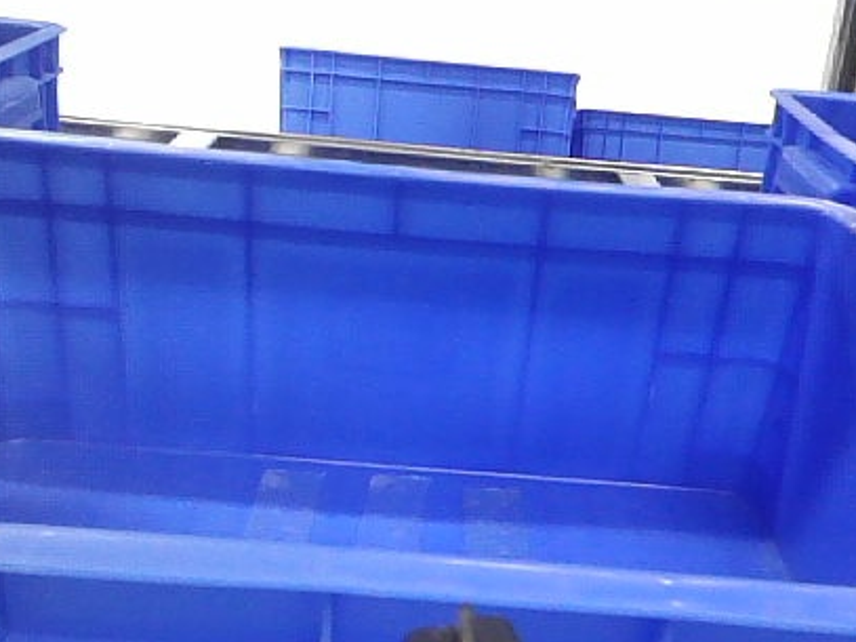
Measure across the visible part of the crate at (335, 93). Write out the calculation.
True size ≈ 43.4 cm
Edge pixels: (281, 89), (572, 116)
Apparent size = √((572 - 281)² + (116 - 89)²) = 292 px
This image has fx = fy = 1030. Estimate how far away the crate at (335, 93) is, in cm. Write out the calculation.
Depth = focal length × true size / apparent size = 1030 × 43.4 / 292 = 153.1 cm
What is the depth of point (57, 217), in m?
0.488
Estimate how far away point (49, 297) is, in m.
0.506
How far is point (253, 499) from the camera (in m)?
0.516
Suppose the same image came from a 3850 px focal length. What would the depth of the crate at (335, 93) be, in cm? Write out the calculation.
Depth = focal length × true size / apparent size = 3850 × 43.4 / 292 = 572.2 cm
